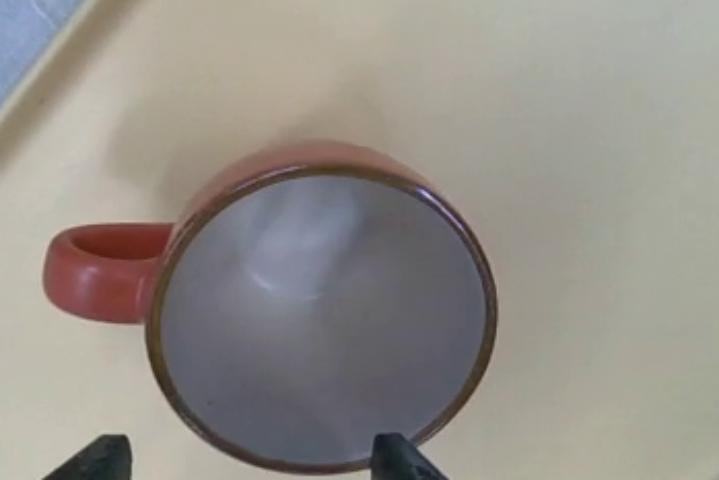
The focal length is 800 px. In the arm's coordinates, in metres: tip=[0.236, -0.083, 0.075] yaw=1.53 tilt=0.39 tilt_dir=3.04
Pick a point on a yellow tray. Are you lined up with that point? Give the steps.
Yellow tray: pixel (647, 38)
Spot straight below the gripper: (251, 417)
Offset right in the image ≈ 0.090 m
Offset up in the image ≈ 0.066 m
Image right, in the arm's axes = (cos(yaw), sin(yaw)) = (cos(1.53), sin(1.53)) = (0.041, 0.999)
Image up, in the arm's axes = (-sin(yaw), cos(yaw)) = (-0.999, 0.041)
Move = offset right * image right + offset up * image up = 0.090 * (0.041, 0.999) + 0.066 * (-0.999, 0.041) = (-0.062, 0.093) m
Target = tip + move = (0.236, -0.083) + (-0.062, 0.093) = (0.174, 0.010) m
Distance to move = sqrt((-0.062)^2 + 0.093^2) = 0.112 m
Lined up (within 0.02 m)? 0.112 >= 0.02, so no
